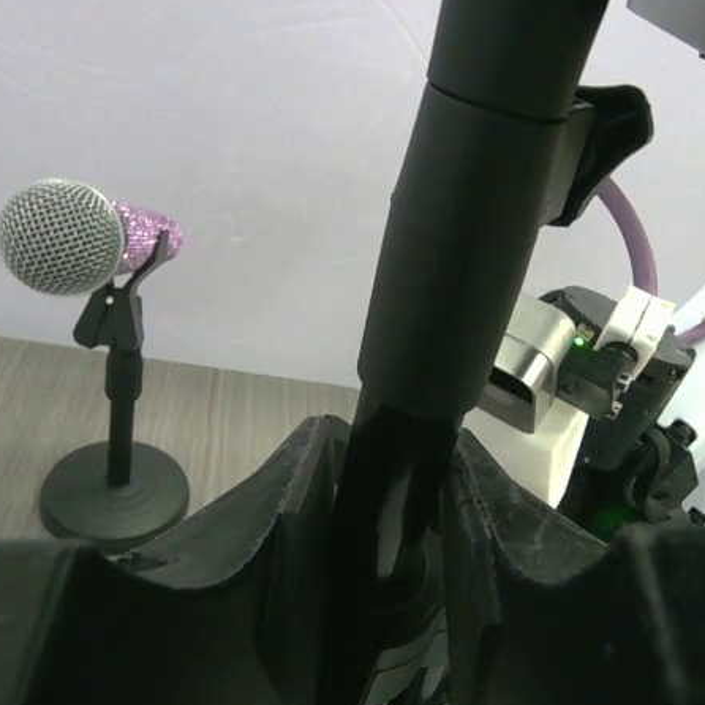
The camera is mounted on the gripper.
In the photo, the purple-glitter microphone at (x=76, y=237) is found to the left of the gripper.
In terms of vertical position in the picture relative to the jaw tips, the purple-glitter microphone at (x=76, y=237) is further up.
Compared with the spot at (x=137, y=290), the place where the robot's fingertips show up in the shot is lower.
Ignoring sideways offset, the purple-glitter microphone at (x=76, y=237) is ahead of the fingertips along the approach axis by 5.4 in.
